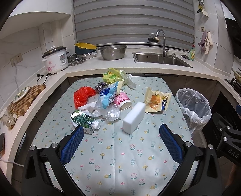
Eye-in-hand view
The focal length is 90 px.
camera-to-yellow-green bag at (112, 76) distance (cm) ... 57.4
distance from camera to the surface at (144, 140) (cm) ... 27.9
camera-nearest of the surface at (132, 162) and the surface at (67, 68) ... surface at (132, 162)
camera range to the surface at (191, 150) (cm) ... 5.3
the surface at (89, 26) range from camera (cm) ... 87.9
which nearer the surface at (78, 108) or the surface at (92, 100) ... surface at (78, 108)
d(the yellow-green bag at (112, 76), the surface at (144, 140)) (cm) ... 42.5
